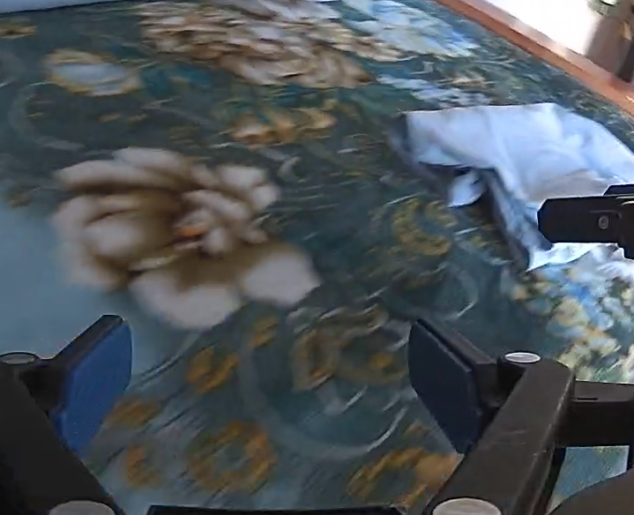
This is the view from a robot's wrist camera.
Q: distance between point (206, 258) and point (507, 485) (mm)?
302 millimeters

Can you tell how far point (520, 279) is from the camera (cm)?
44.5 centimeters

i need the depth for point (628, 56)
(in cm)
165.2 centimeters

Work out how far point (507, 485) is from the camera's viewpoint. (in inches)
2.8 inches

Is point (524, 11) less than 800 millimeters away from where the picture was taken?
no

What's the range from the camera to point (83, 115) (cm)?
43.6 centimeters

